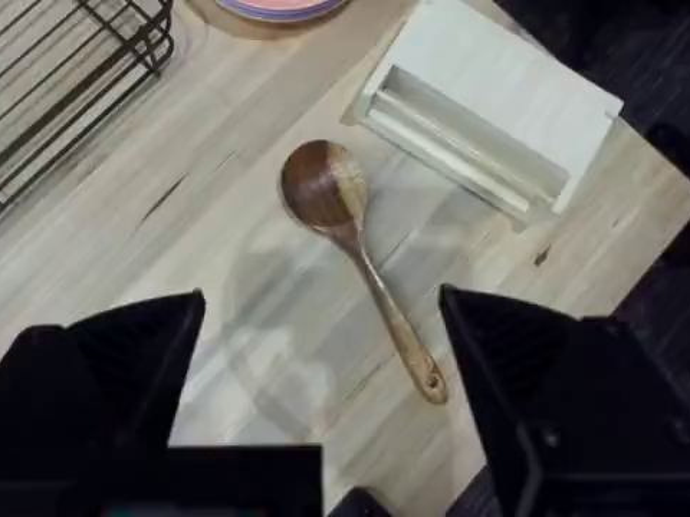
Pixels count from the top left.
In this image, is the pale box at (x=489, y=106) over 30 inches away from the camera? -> No.
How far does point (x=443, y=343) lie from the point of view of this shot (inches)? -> Its depth is about 17.9 inches.
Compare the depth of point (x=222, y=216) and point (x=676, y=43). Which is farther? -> I think point (x=676, y=43).
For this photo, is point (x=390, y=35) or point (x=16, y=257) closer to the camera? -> It's point (x=16, y=257).
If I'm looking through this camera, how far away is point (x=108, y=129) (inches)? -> The depth is 17.2 inches.
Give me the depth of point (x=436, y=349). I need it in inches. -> 17.9 inches, roughly.
